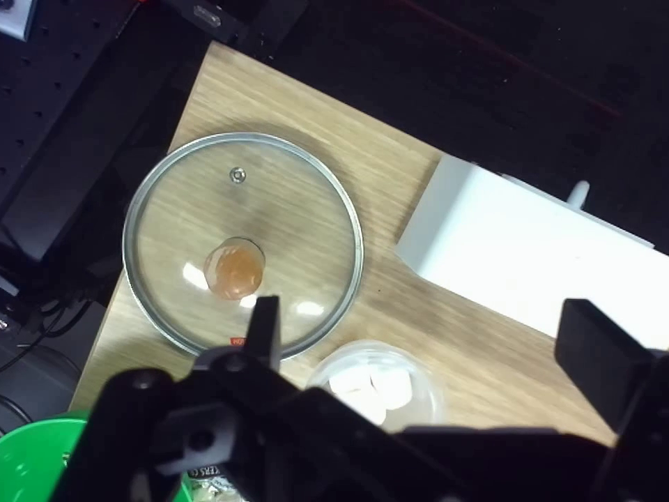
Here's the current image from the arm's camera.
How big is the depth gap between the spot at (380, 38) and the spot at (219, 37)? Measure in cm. 71.6 centimeters.
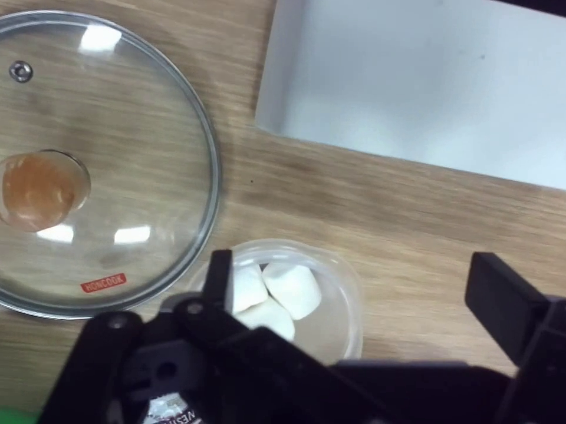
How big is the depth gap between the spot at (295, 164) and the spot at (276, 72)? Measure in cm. 4.9 centimeters.
